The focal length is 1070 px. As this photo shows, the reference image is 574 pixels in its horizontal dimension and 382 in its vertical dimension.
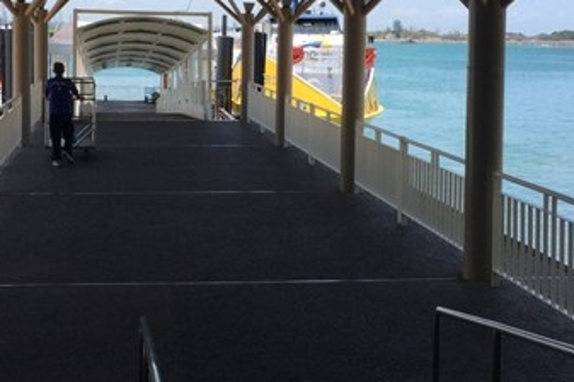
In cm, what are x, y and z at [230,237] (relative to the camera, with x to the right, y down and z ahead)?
(-57, 47, 1076)

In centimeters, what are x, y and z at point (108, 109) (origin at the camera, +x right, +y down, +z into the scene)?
(-592, -268, 3508)

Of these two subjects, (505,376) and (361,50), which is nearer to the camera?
(505,376)

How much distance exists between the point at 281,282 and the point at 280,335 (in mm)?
1600

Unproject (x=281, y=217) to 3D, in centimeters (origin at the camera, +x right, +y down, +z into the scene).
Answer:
(-6, 30, 1209)

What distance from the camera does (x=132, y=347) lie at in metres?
6.95

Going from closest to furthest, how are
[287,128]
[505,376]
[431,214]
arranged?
[505,376] < [431,214] < [287,128]

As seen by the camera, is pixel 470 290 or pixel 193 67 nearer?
pixel 470 290

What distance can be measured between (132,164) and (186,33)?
1820 cm

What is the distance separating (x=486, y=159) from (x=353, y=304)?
6.19ft

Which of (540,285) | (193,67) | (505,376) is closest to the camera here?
(505,376)

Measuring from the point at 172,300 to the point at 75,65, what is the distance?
22522 mm

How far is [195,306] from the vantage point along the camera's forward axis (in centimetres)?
805

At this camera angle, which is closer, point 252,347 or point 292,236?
point 252,347

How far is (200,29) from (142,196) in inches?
815

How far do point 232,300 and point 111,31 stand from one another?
27.4 m

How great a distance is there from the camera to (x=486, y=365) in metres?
6.68

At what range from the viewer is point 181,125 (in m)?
24.8

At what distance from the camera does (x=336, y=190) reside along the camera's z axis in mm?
14262

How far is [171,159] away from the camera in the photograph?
58.0 feet

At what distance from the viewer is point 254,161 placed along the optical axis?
17552 mm

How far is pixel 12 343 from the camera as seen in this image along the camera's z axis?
6981 mm

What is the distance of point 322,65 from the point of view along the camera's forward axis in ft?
192
